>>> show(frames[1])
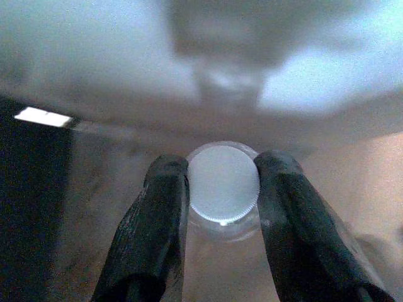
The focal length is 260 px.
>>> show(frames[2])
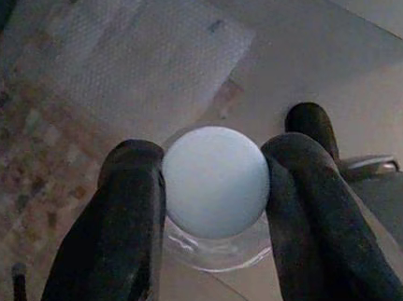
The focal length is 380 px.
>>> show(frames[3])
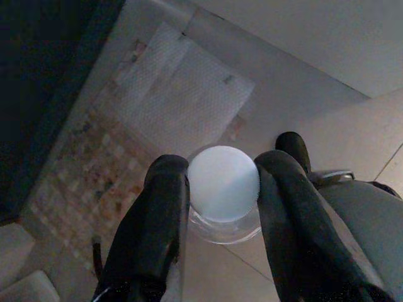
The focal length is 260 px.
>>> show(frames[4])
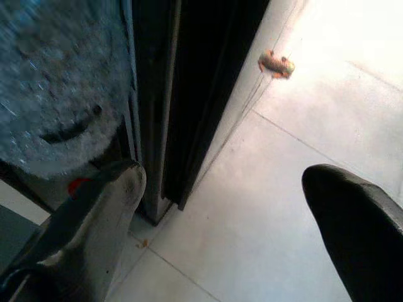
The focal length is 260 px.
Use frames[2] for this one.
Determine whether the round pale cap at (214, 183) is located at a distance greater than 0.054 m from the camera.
yes
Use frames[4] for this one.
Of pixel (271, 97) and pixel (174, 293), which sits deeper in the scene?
pixel (271, 97)
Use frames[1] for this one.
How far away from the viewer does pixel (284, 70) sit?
approximately 0.182 m
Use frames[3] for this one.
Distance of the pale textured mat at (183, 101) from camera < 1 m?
yes
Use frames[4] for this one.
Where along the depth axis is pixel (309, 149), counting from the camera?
approximately 0.876 m
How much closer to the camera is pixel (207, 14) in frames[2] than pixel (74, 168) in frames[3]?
0.144 m
